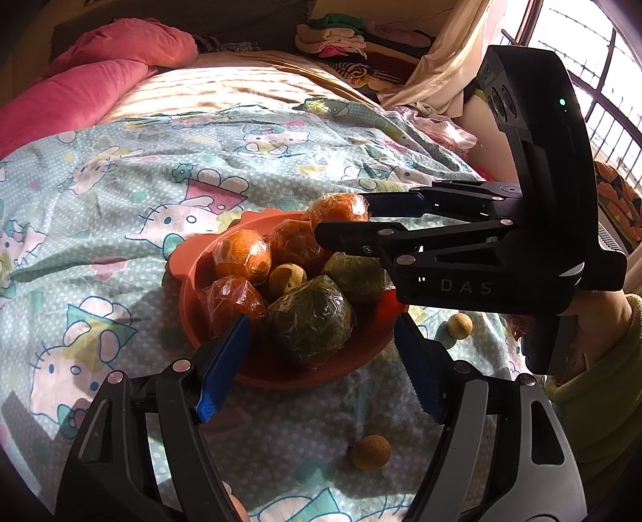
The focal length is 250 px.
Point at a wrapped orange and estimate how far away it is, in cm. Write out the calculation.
Pixel: (339, 206)
Edge pixels: (304, 213), (367, 204)
Size in the image = √((367 − 304)² + (213 − 204)²) = 64 px
Actual size ≈ 4.4 cm
Depth = focal length × actual size ÷ size in the image = 250 × 4.4 ÷ 64 = 17.2 cm
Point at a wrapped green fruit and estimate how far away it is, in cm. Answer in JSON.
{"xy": [309, 325], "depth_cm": 11.6}
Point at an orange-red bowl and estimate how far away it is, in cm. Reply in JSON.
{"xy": [185, 292], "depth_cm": 13.3}
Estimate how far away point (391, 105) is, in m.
1.252
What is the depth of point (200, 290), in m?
0.147
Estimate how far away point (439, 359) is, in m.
0.075
